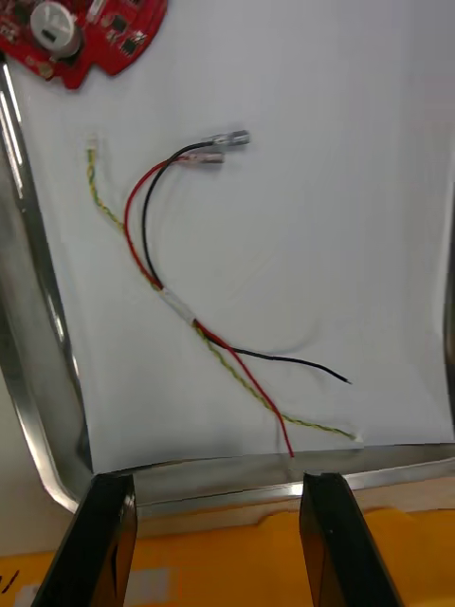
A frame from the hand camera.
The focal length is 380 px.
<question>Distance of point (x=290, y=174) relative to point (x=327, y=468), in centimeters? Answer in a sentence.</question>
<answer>My estimate is 16.5 cm.</answer>
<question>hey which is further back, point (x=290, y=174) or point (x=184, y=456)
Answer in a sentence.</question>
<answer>Point (x=184, y=456) lies farther out.</answer>
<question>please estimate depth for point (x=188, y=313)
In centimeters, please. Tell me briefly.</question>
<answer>20.5 cm from the camera.</answer>
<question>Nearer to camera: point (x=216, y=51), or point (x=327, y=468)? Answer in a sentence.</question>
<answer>Point (x=216, y=51) is closer.</answer>
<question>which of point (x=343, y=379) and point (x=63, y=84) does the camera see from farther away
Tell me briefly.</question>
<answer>Looks like point (x=343, y=379).</answer>
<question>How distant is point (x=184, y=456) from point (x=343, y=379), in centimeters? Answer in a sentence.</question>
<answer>That's roughly 10.6 cm.</answer>
